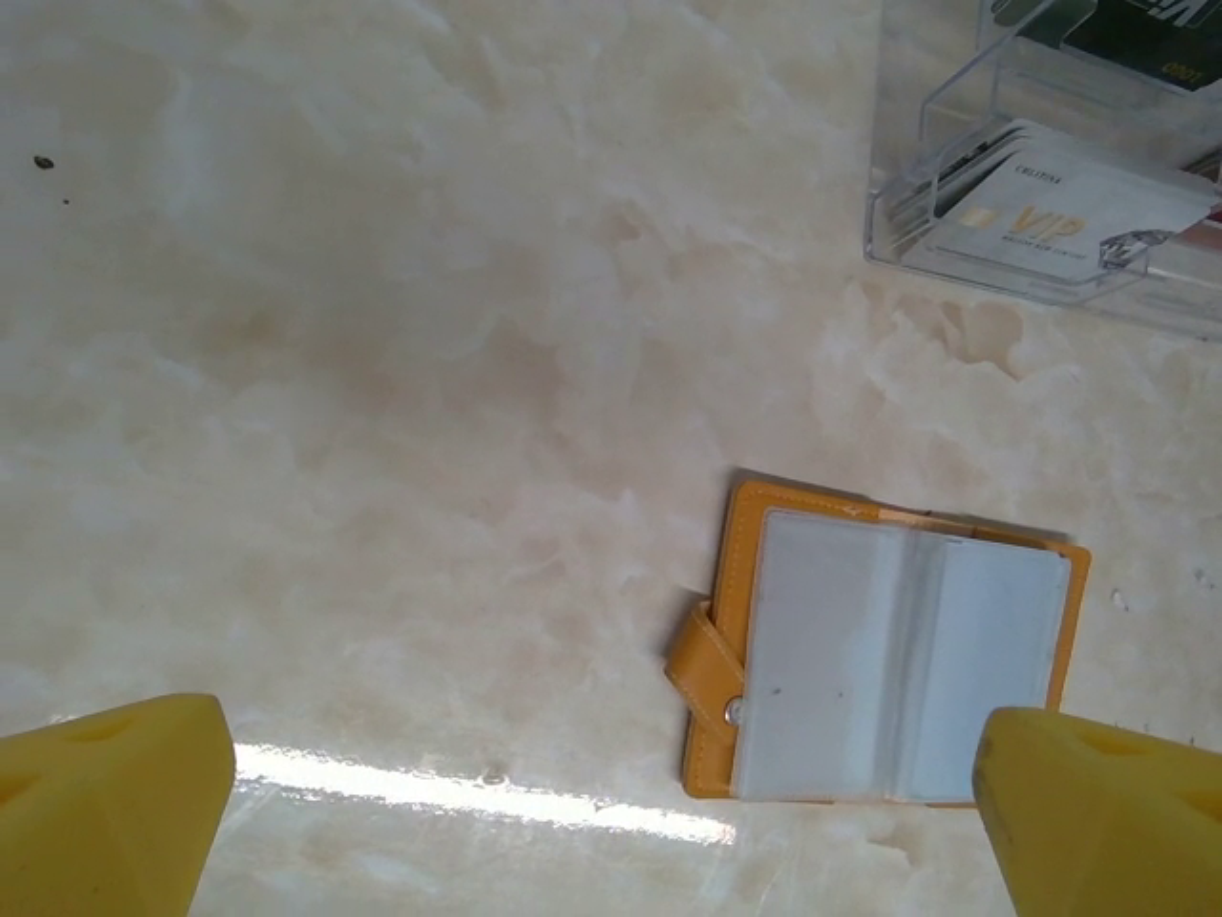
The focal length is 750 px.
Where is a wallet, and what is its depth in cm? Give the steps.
Position in the image: (863, 635)
Opposite edges: (842, 799), (898, 508)
Size in the image = √((898 − 842)² + (799 − 508)²) = 296 px
Real size ≈ 10.2 cm
Depth = focal length × real size ÷ size in the image = 750 × 10.2 ÷ 296 = 25.8 cm
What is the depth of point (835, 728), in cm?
25.2
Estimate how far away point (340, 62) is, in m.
0.208
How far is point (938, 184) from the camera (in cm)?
23.9
